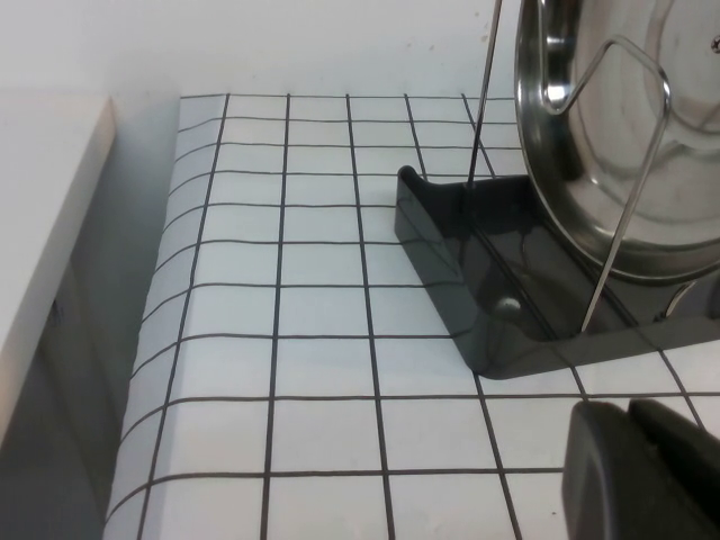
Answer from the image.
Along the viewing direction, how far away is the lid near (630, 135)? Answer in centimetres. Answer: Approximately 39.3 cm
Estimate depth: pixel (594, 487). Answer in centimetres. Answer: Approximately 9.6 cm
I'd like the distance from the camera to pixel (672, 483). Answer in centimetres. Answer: Approximately 8.4 cm
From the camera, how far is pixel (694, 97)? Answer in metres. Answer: Approximately 0.350 m
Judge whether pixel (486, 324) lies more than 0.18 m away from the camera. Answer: Yes
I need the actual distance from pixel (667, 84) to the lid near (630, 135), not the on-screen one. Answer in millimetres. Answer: Approximately 131 mm
